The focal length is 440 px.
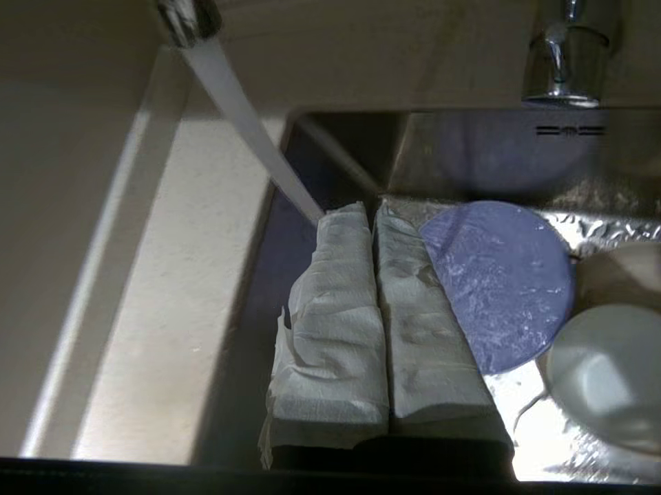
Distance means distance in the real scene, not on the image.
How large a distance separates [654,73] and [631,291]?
0.716 ft

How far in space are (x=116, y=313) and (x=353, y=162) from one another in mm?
322

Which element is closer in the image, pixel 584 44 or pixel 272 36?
pixel 584 44

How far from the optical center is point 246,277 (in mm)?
434

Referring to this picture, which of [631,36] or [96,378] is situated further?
[96,378]

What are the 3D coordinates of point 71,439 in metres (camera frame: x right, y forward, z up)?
(-0.271, 0.460, -0.202)

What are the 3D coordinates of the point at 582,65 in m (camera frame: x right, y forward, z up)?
(0.149, 0.264, 0.108)

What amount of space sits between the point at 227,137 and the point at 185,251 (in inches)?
5.29

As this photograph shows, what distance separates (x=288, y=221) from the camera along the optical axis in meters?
0.473

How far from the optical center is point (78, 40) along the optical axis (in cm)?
44.4

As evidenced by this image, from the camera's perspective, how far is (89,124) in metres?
0.466

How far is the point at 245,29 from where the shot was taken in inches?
19.73

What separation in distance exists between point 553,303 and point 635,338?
7.5cm

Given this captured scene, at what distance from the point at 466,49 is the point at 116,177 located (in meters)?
0.387

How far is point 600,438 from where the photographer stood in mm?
422

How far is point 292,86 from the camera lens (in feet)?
1.520

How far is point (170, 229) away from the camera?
1.633ft

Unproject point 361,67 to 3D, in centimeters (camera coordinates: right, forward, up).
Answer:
(3.0, 42.6, 17.2)

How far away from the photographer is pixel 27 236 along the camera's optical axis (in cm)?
43.1

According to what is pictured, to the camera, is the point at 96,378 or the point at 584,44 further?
the point at 96,378

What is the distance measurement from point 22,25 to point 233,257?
0.930ft
